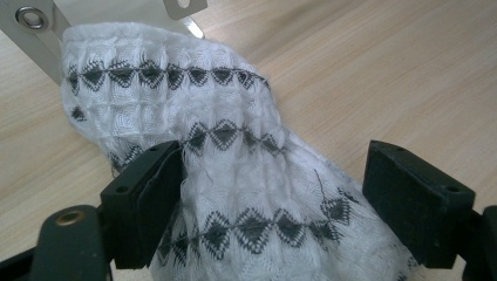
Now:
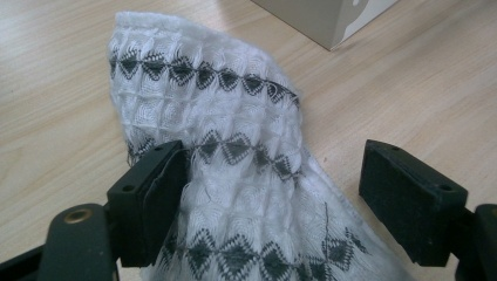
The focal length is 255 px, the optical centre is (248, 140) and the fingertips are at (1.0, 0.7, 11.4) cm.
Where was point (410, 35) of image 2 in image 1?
[385, 34]
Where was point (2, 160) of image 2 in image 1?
out of view
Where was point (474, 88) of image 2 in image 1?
[445, 84]
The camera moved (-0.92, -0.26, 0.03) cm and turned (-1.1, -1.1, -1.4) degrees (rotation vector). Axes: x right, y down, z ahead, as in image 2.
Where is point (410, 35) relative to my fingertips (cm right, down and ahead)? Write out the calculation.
Same point in image 1: (385, 34)
Lens distortion: small
Without the rotation = (385, 34) rotated by (1.1, 1.1, 1.4) degrees = (395, 31)
Disparity in x = 395 - 410 = -15 px
Pixels from centre = 395 - 248 = 147 px
Depth = (focal length * move right - pixels from centre * move ahead) / disparity = (255 * (-0.92) - 147 * 0.03) / (-15) = (-234.6 - 4.41) / (-15) = -239.01 / (-15) = 15.9 cm
Right of the camera = (x - centre x) * depth / focal length = (410 - 248) * 15.9 / 255 = 10.1 cm
Down from the camera = (y - centre y) * depth / focal length = (35 - 140) * 15.9 / 255 = -6.5 cm
Offset = (right, down, depth) - fingertips = (10.1, -6.5, 15.9) - (1.0, 0.7, 11.4) = (9.1, -7.2, 4.5) cm
Would the fingertips close on that exact spot? no
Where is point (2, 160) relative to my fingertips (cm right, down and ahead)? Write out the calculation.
Same point in image 1: out of view, so can't triangulate
Depth by eye ~ 12.9 cm
Right of the camera = (x - centre x) * depth / focal length = (2 - 248) * 12.9 / 255 = -12.4 cm
Down from the camera = (y - centre y) * depth / focal length = (160 - 140) * 12.9 / 255 = 1.0 cm
Offset = (right, down, depth) - fingertips = (-12.4, 1.0, 12.9) - (1.0, 0.7, 11.4) = (-13.4, 0.3, 1.5) cm
Would the fingertips close on that exact spot? no
